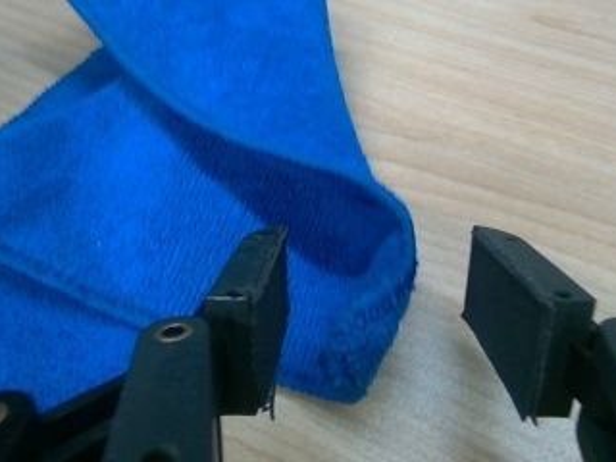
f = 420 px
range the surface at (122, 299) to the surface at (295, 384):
0.06 meters.
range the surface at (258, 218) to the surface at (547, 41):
0.15 meters.
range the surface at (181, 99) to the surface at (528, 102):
0.13 meters.
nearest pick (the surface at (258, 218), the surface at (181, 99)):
The surface at (258, 218).
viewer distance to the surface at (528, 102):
0.16 meters.
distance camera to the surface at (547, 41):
0.18 meters.
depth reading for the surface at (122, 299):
0.12 meters.
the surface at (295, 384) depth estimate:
0.10 meters.
